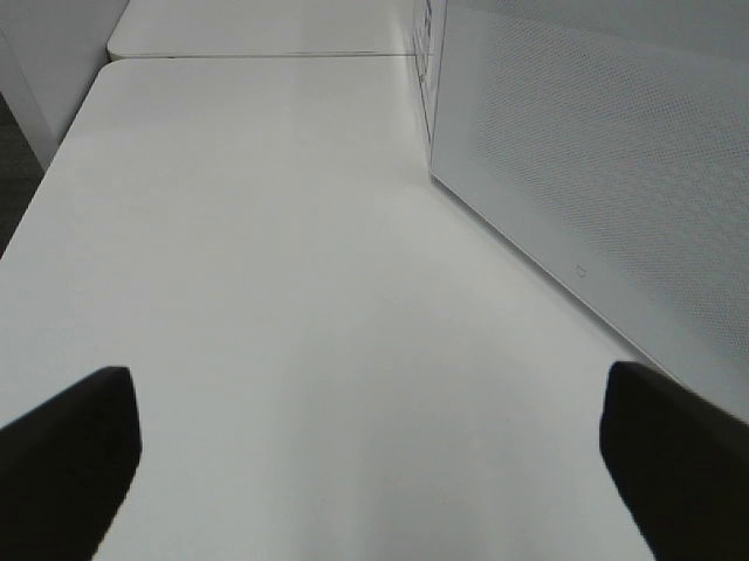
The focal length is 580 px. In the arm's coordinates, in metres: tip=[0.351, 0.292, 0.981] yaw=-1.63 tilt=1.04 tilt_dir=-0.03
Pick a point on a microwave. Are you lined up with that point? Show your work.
Microwave: pixel (586, 119)
Going straight down, the gripper lands: below the image
Error right in the image: about 0.130 m
Error up in the image: about 0.240 m
Image right, in the arm's axes = (cos(yaw), sin(yaw)) = (cos(-1.63), sin(-1.63)) = (-0.059, -0.998)
Image up, in the arm's axes = (-sin(yaw), cos(yaw)) = (0.998, -0.059)
Move = error right * image right + error up * image up = 0.130 * (-0.059, -0.998) + 0.240 * (0.998, -0.059) = (0.232, -0.144) m
New position = tip + move = (0.351, 0.292) + (0.232, -0.144) = (0.583, 0.148) m
Distance to move = sqrt(0.232^2 + (-0.144)^2) = 0.273 m
Lined up (within 0.02 m)? 0.273 >= 0.02, so no
